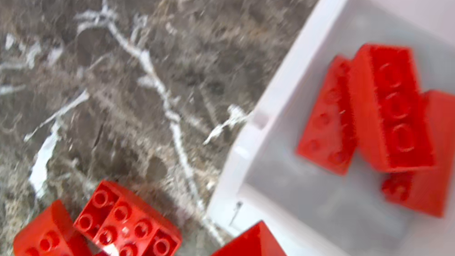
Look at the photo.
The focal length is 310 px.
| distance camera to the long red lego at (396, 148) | 15.5cm |
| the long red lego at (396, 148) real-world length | 6.4cm |
